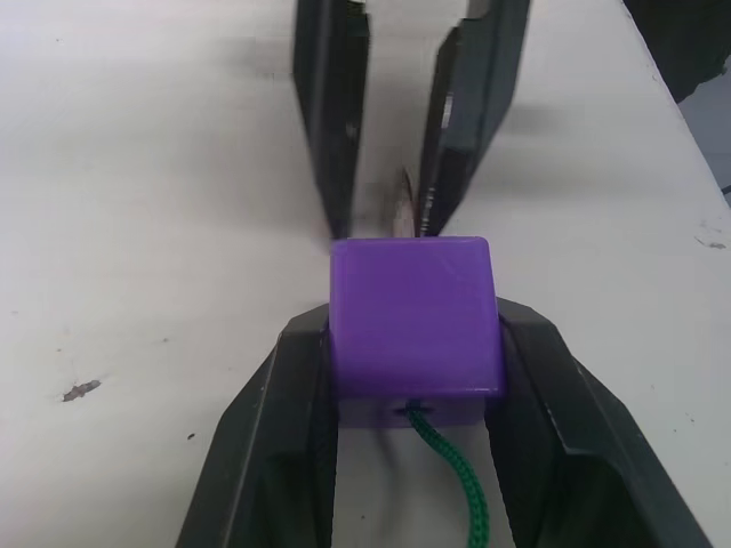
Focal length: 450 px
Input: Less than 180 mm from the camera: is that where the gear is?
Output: I don't see the gear anywhere in the frame.
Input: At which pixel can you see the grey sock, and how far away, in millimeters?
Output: I can't tell, because I don't see any grey sock.
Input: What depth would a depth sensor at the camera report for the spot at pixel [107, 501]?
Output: Roughly 84 mm
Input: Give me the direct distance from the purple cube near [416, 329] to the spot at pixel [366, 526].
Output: Roughly 39 mm
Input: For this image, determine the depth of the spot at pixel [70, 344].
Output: Roughly 99 mm
